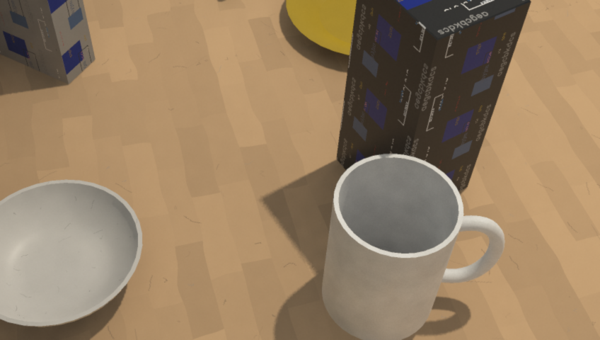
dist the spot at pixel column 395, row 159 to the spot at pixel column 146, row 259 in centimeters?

20.0

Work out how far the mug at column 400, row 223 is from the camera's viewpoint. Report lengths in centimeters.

54.8

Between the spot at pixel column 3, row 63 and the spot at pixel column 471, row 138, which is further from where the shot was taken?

spot at pixel column 3, row 63

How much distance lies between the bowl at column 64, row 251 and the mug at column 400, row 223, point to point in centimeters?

24.5

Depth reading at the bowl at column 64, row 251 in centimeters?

55.9

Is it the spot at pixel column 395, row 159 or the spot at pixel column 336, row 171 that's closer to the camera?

spot at pixel column 395, row 159

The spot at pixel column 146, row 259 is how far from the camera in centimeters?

56.3

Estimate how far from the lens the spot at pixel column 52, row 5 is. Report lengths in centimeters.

61.1

